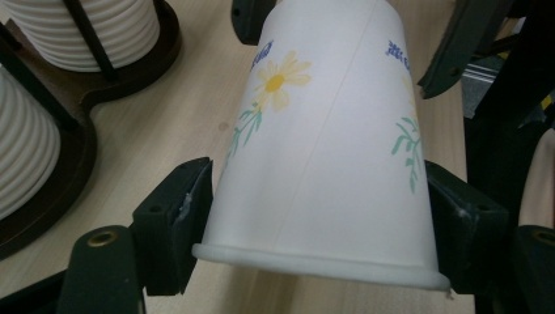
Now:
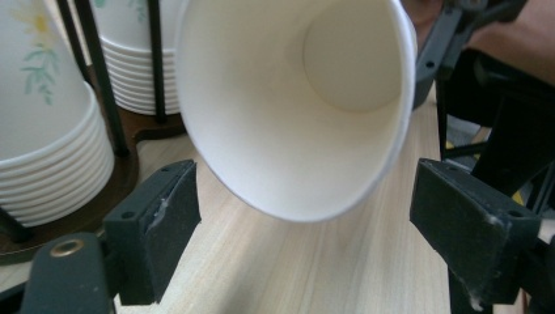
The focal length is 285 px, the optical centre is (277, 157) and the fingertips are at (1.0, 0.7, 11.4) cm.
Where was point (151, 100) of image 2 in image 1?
[86, 53]
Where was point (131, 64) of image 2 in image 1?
[39, 10]
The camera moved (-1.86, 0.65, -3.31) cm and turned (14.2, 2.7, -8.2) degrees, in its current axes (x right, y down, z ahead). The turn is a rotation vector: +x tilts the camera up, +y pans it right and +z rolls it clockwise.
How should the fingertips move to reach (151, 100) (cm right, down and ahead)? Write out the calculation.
In image 1: (86, 53)
Lens distortion: small
With the camera's turn undone = (86, 53) rotated by (-14.2, -2.7, 8.2) degrees = (91, 100)
Parallax in x = 91 - 151 = -60 px
Pixels from centre = 91 - 277 = -186 px
Depth = (focal length * move right - pixels from centre * move ahead) / parallax = (285 * (-1.86) - (-186) * (-3.31)) / (-60) = (-530.1 - 615.66) / (-60) = -1145.76 / (-60) = 19.1 cm
Right of the camera = (x - centre x) * depth / focal length = (151 - 277) * 19.1 / 285 = -8.4 cm
Down from the camera = (y - centre y) * depth / focal length = (100 - 157) * 19.1 / 285 = -3.8 cm
Offset = (right, down, depth) - fingertips = (-8.4, -3.8, 19.1) - (1.0, 0.7, 11.4) = (-9.4, -4.5, 7.7) cm
Would the fingertips close on that exact spot? no
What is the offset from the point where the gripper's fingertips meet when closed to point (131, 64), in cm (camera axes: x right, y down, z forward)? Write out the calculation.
In image 1: (39, 10)
Lens distortion: small
With the camera's turn undone = (39, 10) rotated by (-14.2, -2.7, 8.2) degrees = (59, 57)
Parallax in x = 59 - 131 = -72 px
Pixels from centre = 59 - 277 = -218 px
Depth = (focal length * move right - pixels from centre * move ahead) / parallax = (285 * (-1.86) - (-218) * (-3.31)) / (-72) = (-530.1 - 721.58) / (-72) = -1251.68 / (-72) = 17.4 cm
Right of the camera = (x - centre x) * depth / focal length = (131 - 277) * 17.4 / 285 = -8.9 cm
Down from the camera = (y - centre y) * depth / focal length = (64 - 157) * 17.4 / 285 = -5.7 cm
Offset = (right, down, depth) - fingertips = (-8.9, -5.7, 17.4) - (1.0, 0.7, 11.4) = (-9.9, -6.4, 6.0) cm
Would the fingertips close on that exact spot? no
